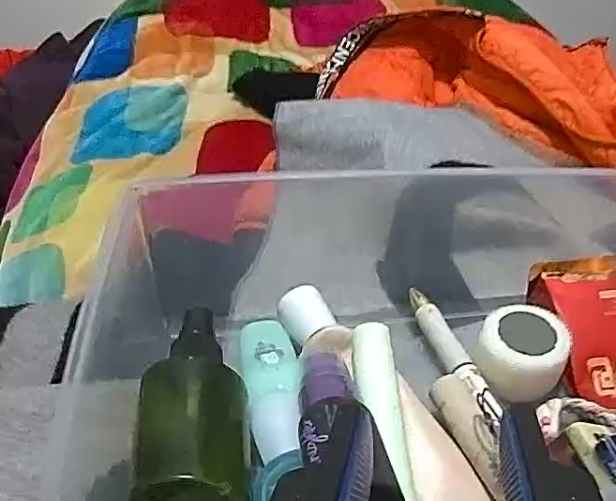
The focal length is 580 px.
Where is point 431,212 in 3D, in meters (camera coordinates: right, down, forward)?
(0.053, -0.017, 0.245)

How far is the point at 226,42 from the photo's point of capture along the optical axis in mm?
736

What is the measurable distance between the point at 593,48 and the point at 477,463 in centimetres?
65.9

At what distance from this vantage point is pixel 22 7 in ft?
4.99

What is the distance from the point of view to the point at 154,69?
68.5cm

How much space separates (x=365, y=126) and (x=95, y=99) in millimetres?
412

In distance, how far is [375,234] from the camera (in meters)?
0.25

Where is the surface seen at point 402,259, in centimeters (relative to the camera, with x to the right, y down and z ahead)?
(4.3, 0.4, 25.9)

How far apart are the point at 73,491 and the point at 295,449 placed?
80mm

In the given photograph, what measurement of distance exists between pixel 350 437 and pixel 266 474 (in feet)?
0.28

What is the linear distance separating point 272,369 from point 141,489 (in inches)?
3.08

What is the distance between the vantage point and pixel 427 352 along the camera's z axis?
0.831 ft

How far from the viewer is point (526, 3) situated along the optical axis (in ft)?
5.48

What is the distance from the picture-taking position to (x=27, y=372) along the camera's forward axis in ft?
0.81

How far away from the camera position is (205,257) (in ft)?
0.82

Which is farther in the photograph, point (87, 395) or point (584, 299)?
point (584, 299)

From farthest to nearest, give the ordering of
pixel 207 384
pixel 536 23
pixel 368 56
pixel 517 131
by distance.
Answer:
pixel 536 23, pixel 368 56, pixel 517 131, pixel 207 384

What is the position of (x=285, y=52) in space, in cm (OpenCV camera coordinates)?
(-3.9, -26.6, 75.0)

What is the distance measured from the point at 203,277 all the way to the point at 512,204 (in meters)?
0.14

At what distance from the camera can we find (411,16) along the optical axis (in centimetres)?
54.4

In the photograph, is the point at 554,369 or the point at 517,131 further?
the point at 517,131

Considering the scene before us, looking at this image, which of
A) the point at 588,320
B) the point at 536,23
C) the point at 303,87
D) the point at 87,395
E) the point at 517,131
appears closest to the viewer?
the point at 87,395

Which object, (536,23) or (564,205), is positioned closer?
(564,205)
